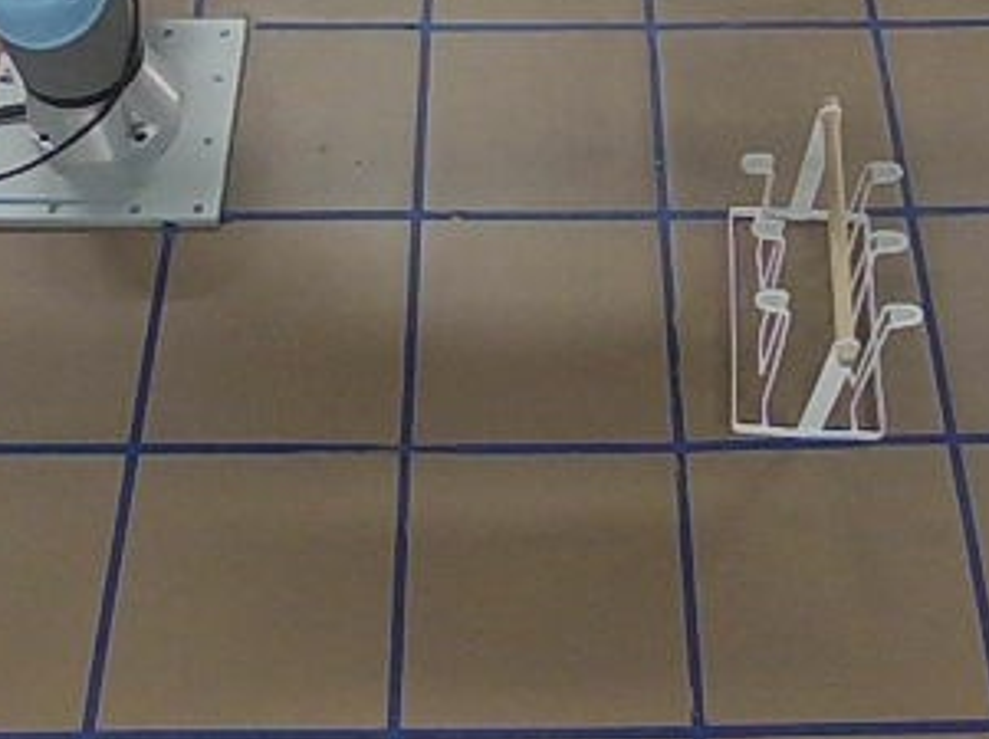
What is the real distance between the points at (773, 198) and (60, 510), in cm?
70.8
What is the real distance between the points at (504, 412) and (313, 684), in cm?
27.7
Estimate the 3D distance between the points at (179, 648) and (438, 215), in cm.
45.7
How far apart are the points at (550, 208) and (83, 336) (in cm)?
45.2
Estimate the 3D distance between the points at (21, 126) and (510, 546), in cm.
64.5
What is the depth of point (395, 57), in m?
1.274
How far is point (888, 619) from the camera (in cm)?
98.4
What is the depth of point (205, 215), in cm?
117.9
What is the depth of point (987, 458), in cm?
105.1
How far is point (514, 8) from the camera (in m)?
1.308
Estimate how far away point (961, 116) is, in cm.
123.2
